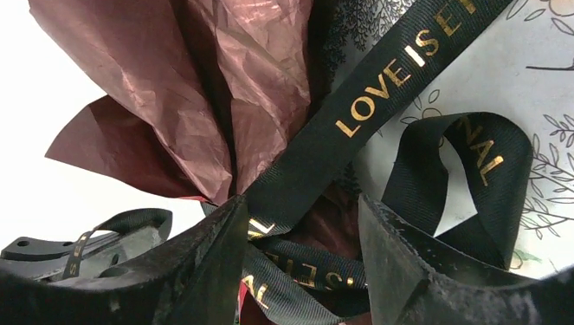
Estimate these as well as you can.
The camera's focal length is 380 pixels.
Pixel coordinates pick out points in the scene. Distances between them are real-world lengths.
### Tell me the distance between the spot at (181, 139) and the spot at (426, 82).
4.1 in

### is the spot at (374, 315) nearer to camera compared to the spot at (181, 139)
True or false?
True

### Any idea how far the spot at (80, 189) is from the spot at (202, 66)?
22.6 in

